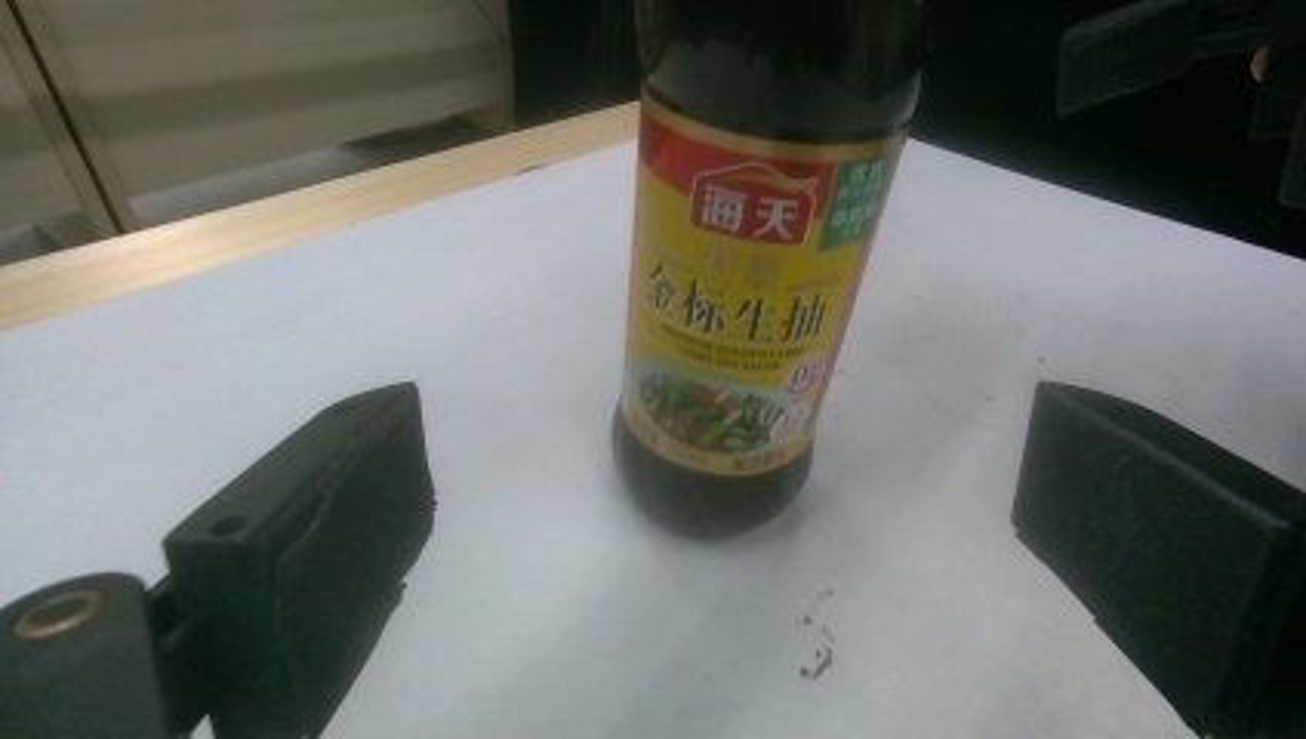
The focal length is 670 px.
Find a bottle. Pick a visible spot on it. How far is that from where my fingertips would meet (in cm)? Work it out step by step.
Where the fingertips would meet: at (710, 414), depth ≈ 11.4 cm
Bottle: at (780, 78), depth ≈ 12.4 cm
Forward = object depth - fingertip depth = 12.4 - 11.4 = 1.0 cm
Right of the fingertips ≈ 1.4 cm
Down from the fingertips ≈ -6.2 cm
Straight-line distance = √(forward² + right² + down²) = √(1.0² + 1.4² + (-6.2)²) = 6.4 cm
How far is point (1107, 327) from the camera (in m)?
0.34
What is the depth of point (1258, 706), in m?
0.06
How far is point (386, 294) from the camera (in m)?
0.30
